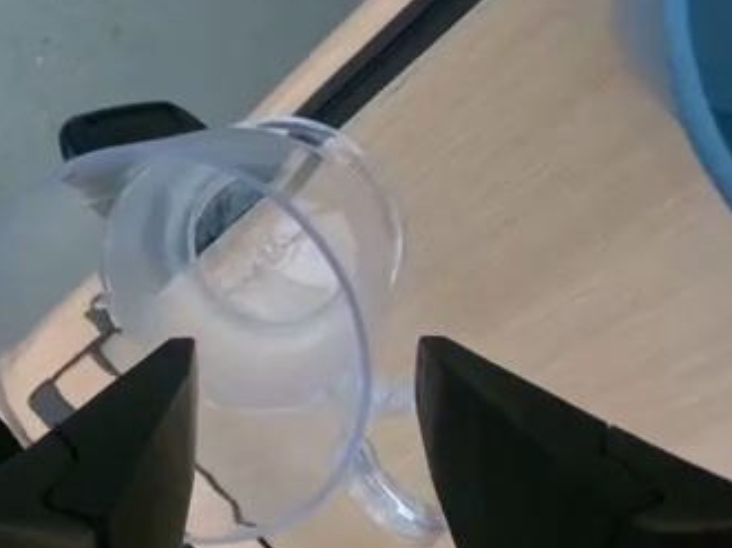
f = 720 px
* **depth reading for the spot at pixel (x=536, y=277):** 18.3 cm
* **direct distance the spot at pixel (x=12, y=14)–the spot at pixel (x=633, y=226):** 121.8 cm
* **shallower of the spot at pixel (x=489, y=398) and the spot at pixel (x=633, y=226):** The spot at pixel (x=489, y=398)
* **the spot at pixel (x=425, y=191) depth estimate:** 18.0 cm
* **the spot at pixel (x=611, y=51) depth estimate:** 16.5 cm
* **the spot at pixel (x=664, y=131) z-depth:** 16.9 cm
